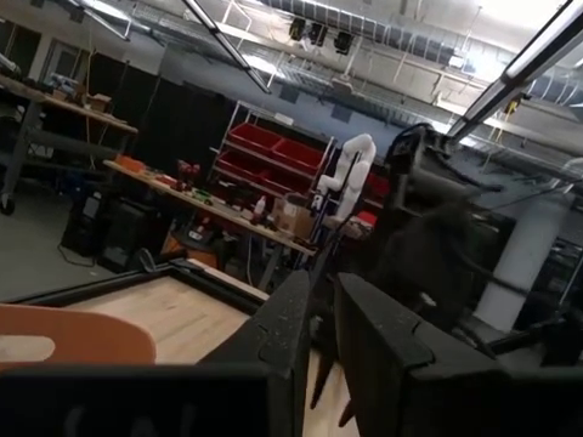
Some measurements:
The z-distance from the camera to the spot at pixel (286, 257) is 305.4 cm.
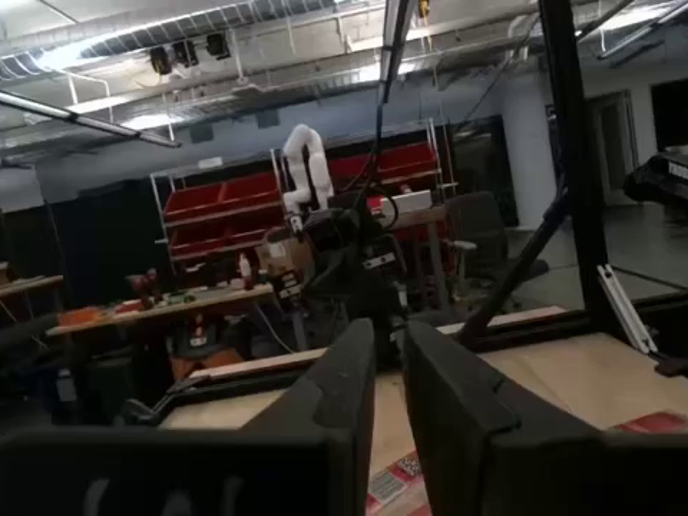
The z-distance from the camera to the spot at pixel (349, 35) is 407.2 cm.
